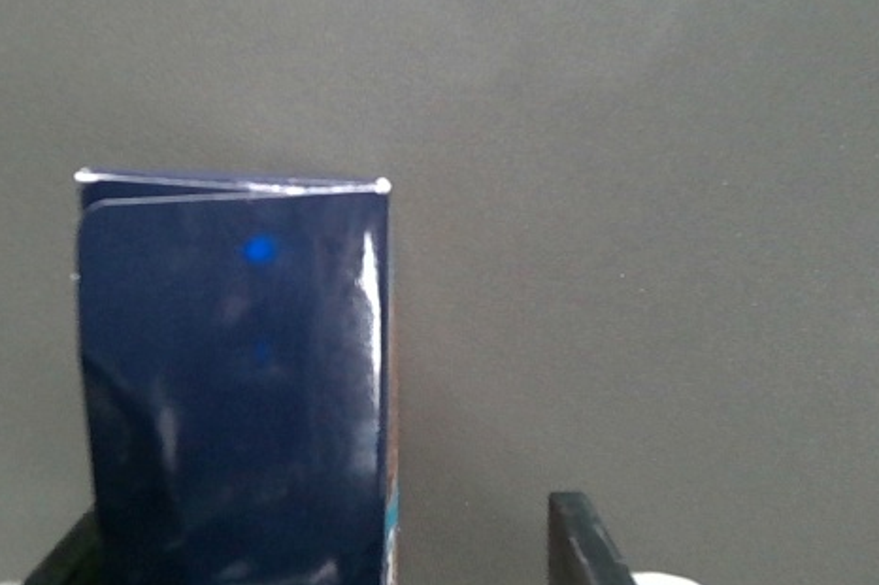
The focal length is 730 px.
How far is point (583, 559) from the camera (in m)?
0.12
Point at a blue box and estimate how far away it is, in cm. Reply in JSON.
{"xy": [236, 291], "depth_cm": 9.8}
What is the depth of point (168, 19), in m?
0.20
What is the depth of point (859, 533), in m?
0.22
